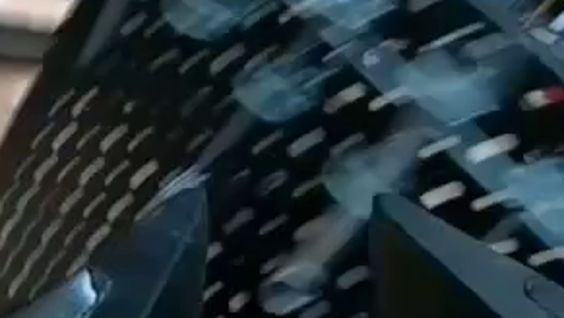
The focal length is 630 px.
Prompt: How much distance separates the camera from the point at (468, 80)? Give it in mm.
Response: 200 millimeters

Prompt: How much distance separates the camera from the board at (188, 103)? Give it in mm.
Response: 250 millimeters

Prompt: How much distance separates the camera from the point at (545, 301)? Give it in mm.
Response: 70 millimeters

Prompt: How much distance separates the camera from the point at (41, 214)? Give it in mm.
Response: 331 millimeters

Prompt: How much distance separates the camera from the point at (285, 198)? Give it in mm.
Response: 233 millimeters

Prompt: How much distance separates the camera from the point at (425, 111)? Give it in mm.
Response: 206 millimeters

